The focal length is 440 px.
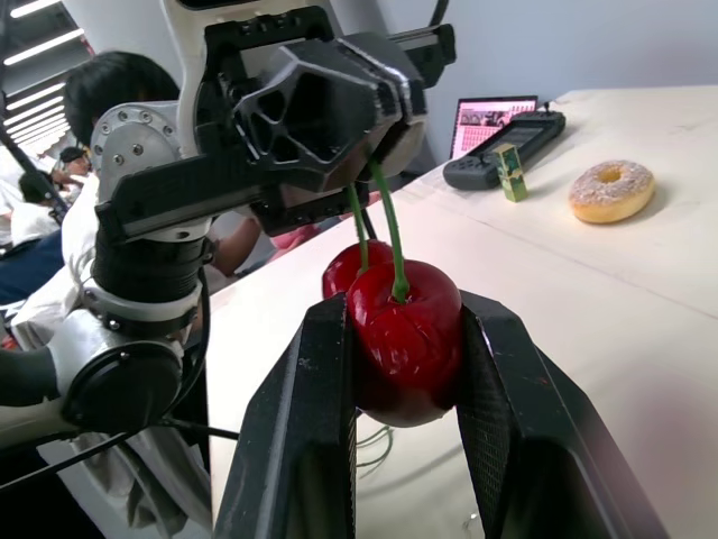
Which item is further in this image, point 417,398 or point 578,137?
point 578,137

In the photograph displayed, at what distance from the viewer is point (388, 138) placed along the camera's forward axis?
82mm

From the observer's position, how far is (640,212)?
43.0 centimetres

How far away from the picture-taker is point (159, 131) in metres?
0.20

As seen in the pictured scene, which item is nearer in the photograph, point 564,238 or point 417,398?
point 417,398

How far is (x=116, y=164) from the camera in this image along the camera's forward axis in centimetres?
20.6

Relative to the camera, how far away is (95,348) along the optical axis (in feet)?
0.81

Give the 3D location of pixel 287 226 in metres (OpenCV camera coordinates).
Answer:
(-0.022, -0.013, 0.133)

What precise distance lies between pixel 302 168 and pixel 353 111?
29 millimetres

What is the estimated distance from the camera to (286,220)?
13.2 cm

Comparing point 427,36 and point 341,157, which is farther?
point 427,36

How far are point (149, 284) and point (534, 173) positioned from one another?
52.0 cm

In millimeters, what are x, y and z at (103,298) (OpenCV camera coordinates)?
(-144, 16, 246)

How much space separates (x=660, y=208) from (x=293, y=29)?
42.4 centimetres

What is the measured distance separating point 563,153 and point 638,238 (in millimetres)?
256

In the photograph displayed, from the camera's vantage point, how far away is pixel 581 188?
0.46 metres

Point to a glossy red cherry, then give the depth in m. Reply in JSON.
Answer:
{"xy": [403, 327], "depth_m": 0.075}

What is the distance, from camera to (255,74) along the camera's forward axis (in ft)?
0.44
